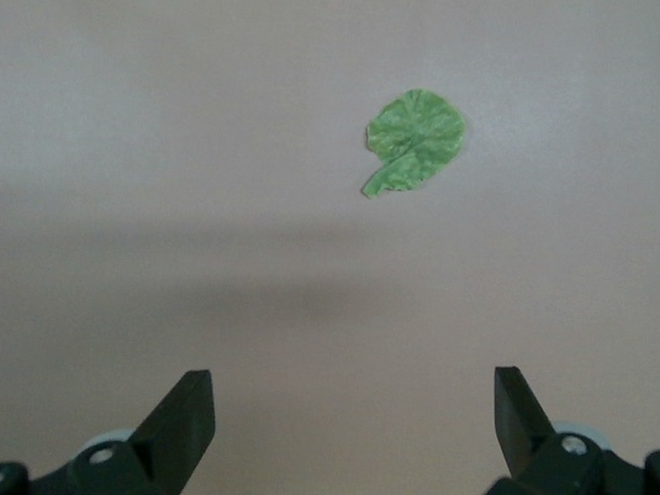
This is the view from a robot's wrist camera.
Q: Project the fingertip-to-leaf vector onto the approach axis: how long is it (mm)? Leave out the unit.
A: 429
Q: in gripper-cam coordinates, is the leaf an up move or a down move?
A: up
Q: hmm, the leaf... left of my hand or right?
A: right
